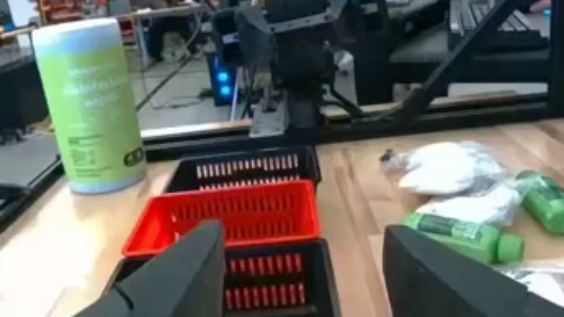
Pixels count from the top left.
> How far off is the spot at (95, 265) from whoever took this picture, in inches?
The camera is 22 in from the spot at (95, 265).
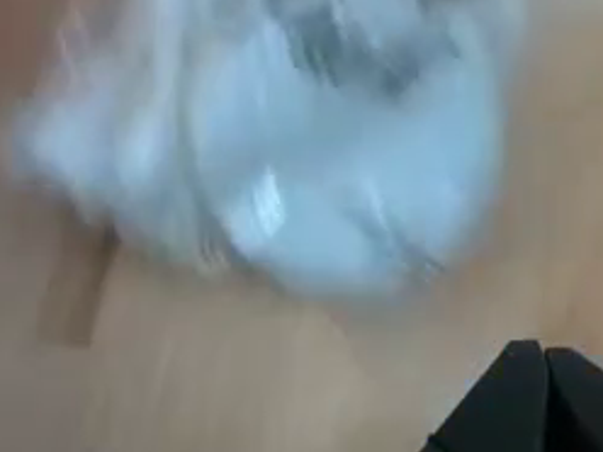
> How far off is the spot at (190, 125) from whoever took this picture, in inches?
The camera is 7 in from the spot at (190, 125).
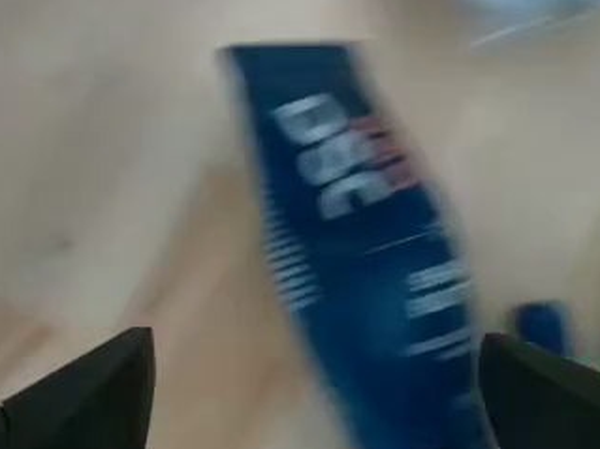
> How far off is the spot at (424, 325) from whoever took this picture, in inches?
The camera is 4 in from the spot at (424, 325).
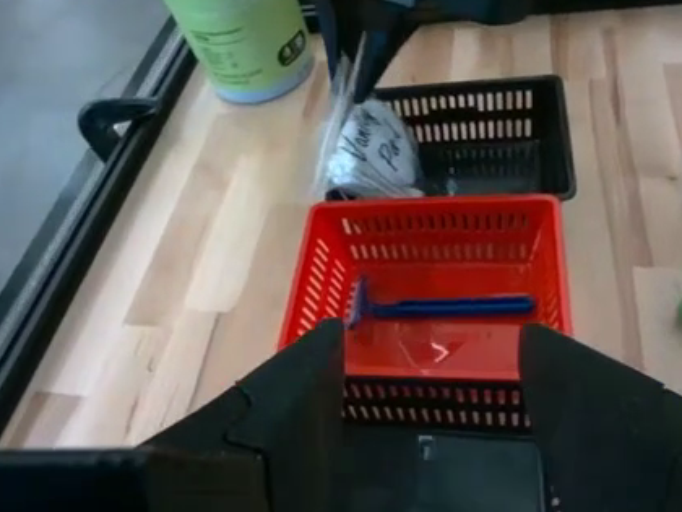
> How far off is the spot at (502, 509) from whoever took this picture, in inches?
The camera is 10 in from the spot at (502, 509).
